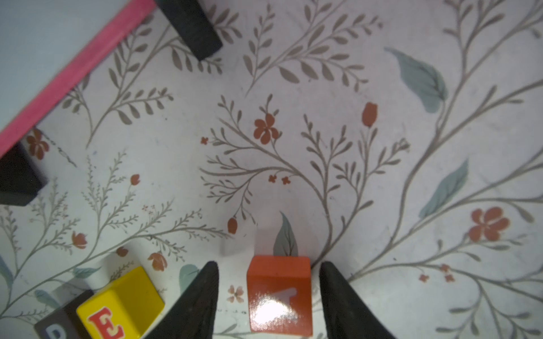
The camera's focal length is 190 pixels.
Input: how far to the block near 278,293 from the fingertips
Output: That's about 0.4 in.
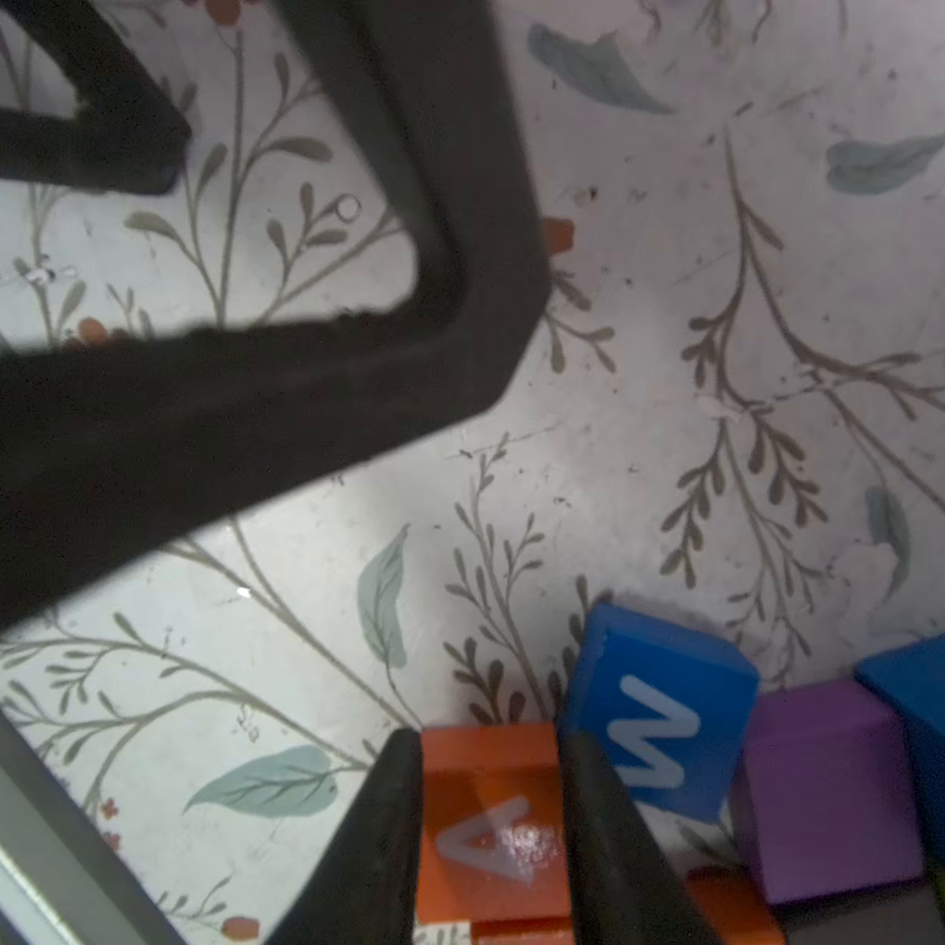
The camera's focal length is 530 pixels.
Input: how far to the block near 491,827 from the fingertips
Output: That's about 0.6 in.
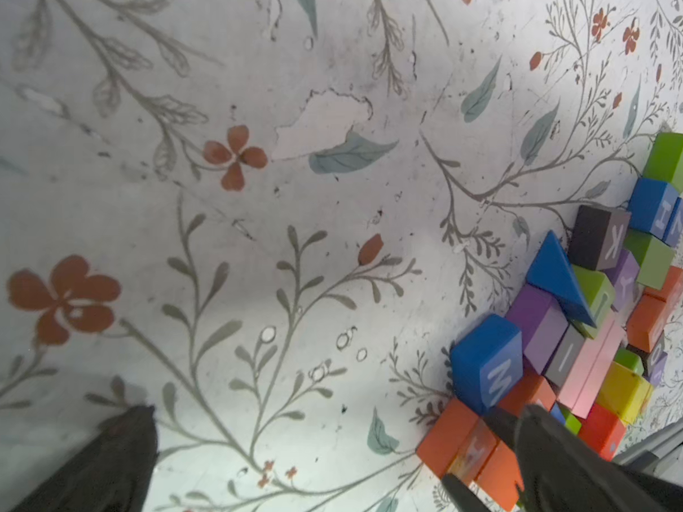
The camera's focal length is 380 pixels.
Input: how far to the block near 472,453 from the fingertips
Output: That's about 4.1 in.
